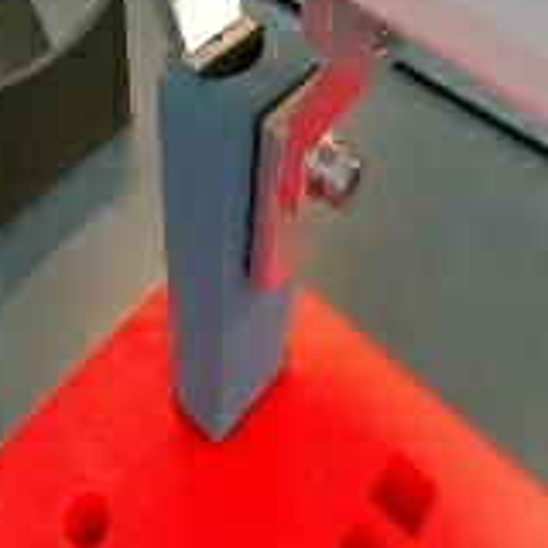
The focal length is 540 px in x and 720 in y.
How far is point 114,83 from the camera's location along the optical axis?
32.8 centimetres

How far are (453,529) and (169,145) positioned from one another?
13.0 centimetres

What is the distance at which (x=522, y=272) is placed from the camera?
0.32 m

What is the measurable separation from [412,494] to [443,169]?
8.28 inches

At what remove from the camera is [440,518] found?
0.18 metres

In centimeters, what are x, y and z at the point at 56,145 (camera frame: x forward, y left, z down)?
(30.4, 12.6, -5.6)

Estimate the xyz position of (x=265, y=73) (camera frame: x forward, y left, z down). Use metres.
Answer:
(0.134, 0.002, -0.036)

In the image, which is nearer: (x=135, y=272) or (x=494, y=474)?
(x=494, y=474)

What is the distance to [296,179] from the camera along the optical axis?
0.409 ft

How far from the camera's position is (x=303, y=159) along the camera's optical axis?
0.402ft

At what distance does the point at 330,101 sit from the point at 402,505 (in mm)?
128

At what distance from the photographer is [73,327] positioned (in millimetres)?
261

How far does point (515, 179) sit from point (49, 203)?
0.957 ft

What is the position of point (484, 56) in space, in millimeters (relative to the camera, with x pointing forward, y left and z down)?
(71, -26, -20)

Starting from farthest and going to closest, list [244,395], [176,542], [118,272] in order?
[118,272]
[244,395]
[176,542]

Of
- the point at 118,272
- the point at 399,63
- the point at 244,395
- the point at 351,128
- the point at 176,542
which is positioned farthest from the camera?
the point at 399,63

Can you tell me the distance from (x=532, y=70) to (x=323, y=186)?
5.7 centimetres

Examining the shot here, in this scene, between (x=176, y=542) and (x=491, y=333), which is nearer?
(x=176, y=542)

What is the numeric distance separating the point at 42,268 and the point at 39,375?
5.3 centimetres

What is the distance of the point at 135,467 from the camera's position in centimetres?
17.3

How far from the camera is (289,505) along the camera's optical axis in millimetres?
174

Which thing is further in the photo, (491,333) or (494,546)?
(491,333)

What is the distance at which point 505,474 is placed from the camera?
19.3 centimetres
